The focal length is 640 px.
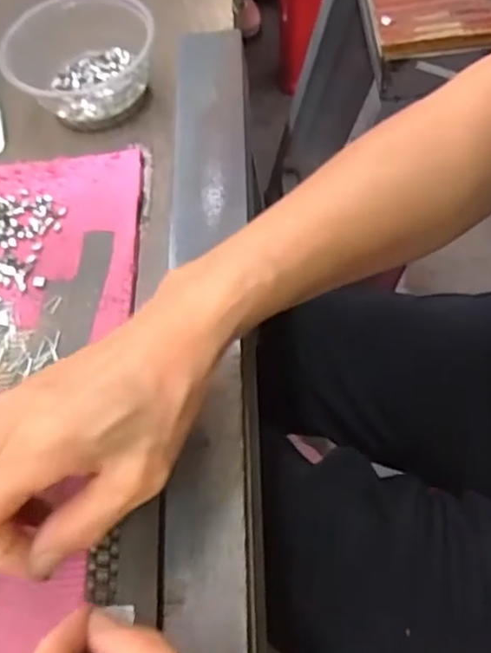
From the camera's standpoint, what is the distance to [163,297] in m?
0.29

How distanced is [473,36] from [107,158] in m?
0.32

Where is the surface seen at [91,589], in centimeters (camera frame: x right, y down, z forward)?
(-6.8, 11.5, 29.9)

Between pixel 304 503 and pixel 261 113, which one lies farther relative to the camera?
pixel 261 113

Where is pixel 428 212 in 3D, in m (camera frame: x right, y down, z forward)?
(0.092, -0.057, 0.315)

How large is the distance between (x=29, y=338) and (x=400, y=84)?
38.4cm

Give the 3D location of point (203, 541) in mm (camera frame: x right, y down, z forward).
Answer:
(-20, 104, 326)

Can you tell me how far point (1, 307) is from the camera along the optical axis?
15.07 inches

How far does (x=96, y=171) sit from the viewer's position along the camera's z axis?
0.42 m

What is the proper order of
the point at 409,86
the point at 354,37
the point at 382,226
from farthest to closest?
the point at 354,37
the point at 409,86
the point at 382,226

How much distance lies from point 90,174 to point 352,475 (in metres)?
0.30

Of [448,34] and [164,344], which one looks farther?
[448,34]

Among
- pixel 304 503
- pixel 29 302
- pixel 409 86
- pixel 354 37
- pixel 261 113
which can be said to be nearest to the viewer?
pixel 29 302

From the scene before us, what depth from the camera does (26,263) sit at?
15.57 inches

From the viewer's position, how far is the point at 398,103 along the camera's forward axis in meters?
0.57

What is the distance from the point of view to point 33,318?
37.9 cm

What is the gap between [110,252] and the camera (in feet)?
1.29

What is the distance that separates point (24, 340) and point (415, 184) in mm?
233

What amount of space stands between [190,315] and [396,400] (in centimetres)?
35.8

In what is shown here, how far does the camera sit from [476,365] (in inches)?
22.29

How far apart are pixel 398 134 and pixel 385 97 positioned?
278 mm

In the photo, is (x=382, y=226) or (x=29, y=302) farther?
(x=29, y=302)

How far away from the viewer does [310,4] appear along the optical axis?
131.3 cm
